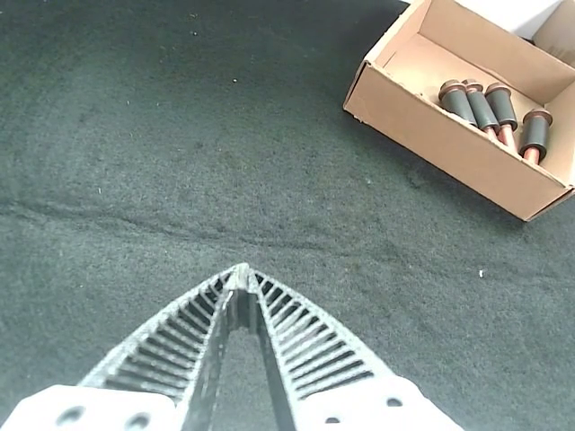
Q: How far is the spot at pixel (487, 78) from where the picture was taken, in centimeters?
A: ~35.4 centimeters.
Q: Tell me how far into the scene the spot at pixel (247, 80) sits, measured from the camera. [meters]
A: ~0.287 meters.
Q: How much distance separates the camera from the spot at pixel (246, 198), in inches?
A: ~9.2 inches.
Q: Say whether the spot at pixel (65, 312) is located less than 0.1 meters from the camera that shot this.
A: No.
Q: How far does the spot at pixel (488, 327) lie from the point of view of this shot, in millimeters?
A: ~228 millimeters.
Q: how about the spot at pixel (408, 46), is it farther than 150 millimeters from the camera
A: Yes.
